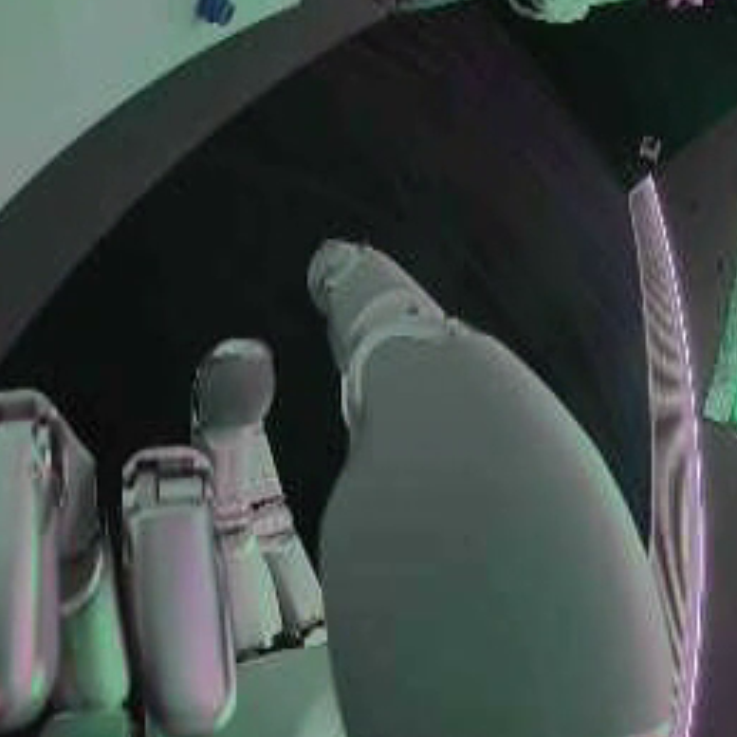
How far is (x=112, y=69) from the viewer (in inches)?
6.83

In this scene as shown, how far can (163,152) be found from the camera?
0.301 meters

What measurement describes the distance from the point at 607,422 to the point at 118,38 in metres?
1.703

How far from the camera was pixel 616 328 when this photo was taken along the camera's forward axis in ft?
5.440

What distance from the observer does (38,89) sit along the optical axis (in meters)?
0.128

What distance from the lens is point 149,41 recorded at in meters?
0.188

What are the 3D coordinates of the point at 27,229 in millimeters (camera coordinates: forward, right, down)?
(176, -212, -78)

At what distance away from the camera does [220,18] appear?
0.217 m

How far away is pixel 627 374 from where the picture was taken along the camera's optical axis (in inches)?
64.79

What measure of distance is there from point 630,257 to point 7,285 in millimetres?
2761

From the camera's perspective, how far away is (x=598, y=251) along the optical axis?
5.648 ft

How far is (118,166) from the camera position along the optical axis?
0.810 ft

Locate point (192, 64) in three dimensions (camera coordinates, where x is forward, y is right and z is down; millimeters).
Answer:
(263, -141, -207)

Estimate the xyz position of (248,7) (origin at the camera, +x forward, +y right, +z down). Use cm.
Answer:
(26.9, -9.7, -25.3)
